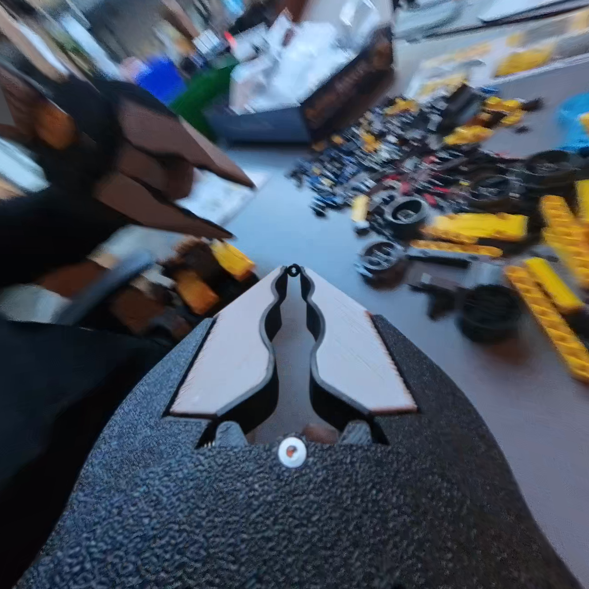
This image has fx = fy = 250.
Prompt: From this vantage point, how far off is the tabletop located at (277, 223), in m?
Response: 0.312 metres.

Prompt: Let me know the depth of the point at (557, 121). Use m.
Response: 0.219 metres.

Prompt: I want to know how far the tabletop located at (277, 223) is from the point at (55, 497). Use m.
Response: 0.319 metres.

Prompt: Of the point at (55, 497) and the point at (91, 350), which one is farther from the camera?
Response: The point at (91, 350).

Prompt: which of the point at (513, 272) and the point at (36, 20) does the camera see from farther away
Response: The point at (36, 20).

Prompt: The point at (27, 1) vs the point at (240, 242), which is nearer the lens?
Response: The point at (240, 242).

